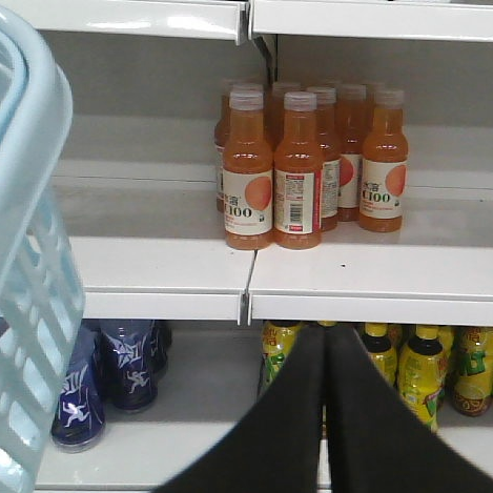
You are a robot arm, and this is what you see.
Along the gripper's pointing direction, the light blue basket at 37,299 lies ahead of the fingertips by 8.7 centimetres.
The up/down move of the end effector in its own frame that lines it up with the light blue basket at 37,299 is 2.8 centimetres down.
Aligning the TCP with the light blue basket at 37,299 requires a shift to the left.
